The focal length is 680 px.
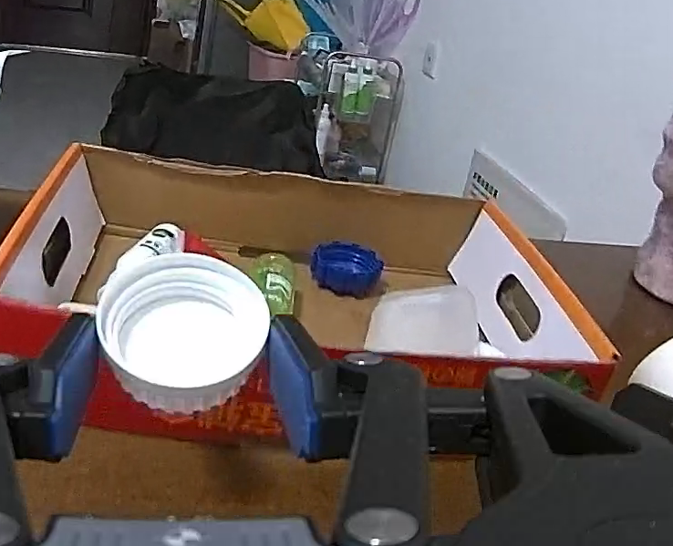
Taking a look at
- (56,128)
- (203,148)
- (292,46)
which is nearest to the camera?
(203,148)

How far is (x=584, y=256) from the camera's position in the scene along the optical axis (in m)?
0.68

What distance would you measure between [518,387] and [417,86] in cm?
192.5

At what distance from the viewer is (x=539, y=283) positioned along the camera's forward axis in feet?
1.45

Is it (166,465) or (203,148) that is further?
(203,148)

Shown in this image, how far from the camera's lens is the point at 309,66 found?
2103 millimetres

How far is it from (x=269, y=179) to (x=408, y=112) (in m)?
1.57

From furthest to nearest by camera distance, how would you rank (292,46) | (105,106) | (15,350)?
1. (105,106)
2. (292,46)
3. (15,350)

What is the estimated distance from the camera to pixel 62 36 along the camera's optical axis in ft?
13.64

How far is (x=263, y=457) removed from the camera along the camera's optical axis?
13.11 inches

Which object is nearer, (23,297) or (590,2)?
(23,297)

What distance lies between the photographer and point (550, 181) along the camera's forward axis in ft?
4.28

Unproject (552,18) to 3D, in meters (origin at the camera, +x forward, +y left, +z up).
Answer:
(1.291, -0.464, 0.496)

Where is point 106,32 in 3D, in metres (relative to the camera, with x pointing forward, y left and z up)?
(4.231, 1.538, 1.627)

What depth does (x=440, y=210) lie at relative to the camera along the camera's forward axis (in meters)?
0.54

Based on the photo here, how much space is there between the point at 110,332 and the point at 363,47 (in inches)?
88.27

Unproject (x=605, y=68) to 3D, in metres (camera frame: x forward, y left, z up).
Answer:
(1.136, -0.502, 0.343)

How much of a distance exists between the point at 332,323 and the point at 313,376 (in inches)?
13.69

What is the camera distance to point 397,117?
81.48 inches

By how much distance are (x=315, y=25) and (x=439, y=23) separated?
29.92 inches

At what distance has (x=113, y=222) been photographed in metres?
0.50

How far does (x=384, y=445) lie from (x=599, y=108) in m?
1.21

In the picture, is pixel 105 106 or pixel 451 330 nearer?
pixel 451 330
